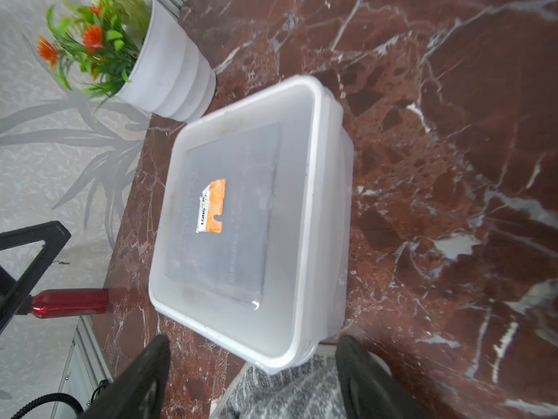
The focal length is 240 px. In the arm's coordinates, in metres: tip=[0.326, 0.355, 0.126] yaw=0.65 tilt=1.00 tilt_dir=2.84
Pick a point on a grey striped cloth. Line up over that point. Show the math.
Grey striped cloth: pixel (286, 392)
Where the gripper would land: (304, 331)
Error right in the image ≈ -0.032 m
Error up in the image ≈ -0.039 m
Image right, in the arm's axes = (cos(yaw), sin(yaw)) = (cos(0.65), sin(0.65)) = (0.796, 0.605)
Image up, in the arm's axes = (-sin(yaw), cos(yaw)) = (-0.605, 0.796)
Move = error right × image right + error up × image up = -0.032 × (0.796, 0.605) + (-0.039) × (-0.605, 0.796) = (-0.002, -0.050) m
Target = tip + move = (0.326, 0.355) + (-0.002, -0.050) = (0.324, 0.305) m
Distance to move = √((-0.002)² + (-0.050)²) = 0.050 m
Lined up already (within 0.02 m)? 0.050 ≥ 0.02, so no
